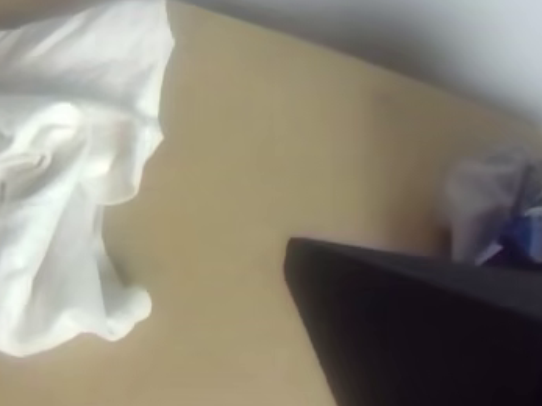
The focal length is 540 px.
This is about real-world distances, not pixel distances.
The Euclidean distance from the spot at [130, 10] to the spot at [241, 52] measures 11.4 cm.
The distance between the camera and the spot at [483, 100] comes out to 62.8 cm.
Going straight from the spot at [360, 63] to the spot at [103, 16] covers 23.6 cm.
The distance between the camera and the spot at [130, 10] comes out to 38.4 cm.
